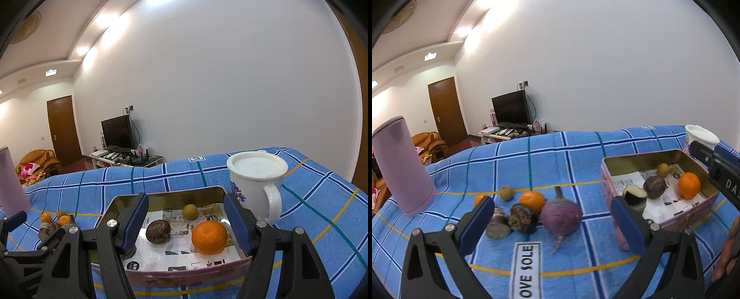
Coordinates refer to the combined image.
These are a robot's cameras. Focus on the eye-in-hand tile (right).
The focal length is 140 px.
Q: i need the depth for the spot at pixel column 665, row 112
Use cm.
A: 83
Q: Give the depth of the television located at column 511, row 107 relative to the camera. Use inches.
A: 69
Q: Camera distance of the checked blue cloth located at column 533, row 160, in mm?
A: 289
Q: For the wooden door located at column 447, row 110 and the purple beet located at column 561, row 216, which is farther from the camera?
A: wooden door
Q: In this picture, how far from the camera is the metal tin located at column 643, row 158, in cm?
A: 23
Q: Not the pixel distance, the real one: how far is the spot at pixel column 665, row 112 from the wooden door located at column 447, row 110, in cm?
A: 466
